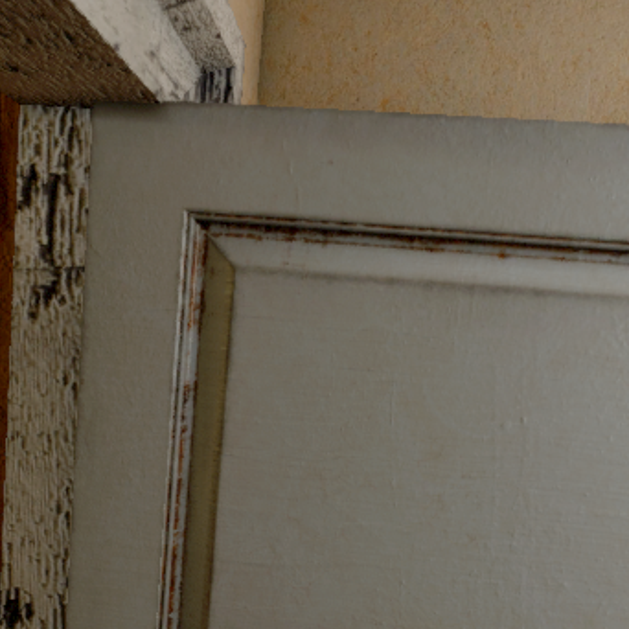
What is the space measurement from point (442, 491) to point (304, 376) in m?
0.25

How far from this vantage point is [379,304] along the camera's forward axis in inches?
31.6

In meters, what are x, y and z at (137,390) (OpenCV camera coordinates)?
(-0.25, 0.11, 0.83)

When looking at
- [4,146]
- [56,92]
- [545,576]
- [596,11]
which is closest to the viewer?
[545,576]

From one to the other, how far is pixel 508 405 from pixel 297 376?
287 millimetres

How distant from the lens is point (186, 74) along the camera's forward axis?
3.08ft

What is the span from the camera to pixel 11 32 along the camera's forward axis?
666 millimetres

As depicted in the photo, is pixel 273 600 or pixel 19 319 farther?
pixel 19 319

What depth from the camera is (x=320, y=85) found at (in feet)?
4.81

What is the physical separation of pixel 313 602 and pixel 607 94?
1270 mm

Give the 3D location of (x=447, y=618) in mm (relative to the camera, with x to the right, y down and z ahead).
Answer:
(186, 426, 778)

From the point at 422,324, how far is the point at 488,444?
0.18 m

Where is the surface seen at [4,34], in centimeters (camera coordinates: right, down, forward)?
(-34, -30, 67)

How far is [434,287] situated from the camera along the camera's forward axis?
80 centimetres

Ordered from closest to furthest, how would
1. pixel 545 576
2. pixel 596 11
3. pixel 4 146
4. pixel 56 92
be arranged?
pixel 545 576, pixel 56 92, pixel 596 11, pixel 4 146

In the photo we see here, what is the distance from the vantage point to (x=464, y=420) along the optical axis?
788mm

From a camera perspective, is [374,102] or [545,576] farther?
[374,102]

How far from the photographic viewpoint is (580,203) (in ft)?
2.58

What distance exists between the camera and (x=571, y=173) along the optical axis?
2.59 ft

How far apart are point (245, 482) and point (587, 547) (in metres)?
0.47

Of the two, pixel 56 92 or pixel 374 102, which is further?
pixel 374 102

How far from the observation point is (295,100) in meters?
1.47

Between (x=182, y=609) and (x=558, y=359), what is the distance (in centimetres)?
64
